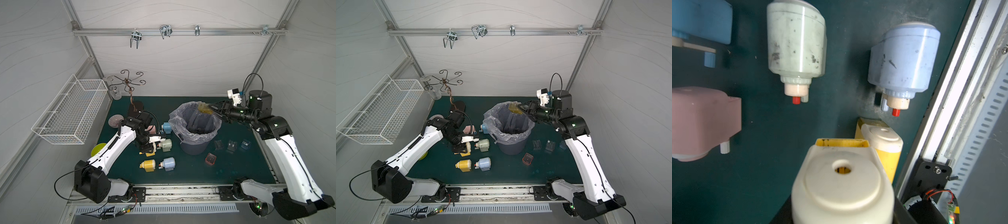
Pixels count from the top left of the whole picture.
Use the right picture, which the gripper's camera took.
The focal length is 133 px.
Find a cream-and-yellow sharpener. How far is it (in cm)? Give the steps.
Position in the image: (841, 180)
Edges: (792, 186), (891, 186)
Size in pixels = 891 - 792 = 99 px
Physical size: about 4.9 cm
Distance = focal length * physical size / size in pixels = 133 * 4.9 / 99 = 6.6 cm
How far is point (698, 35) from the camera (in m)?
0.148
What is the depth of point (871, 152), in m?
0.082
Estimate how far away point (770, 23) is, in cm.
11.9
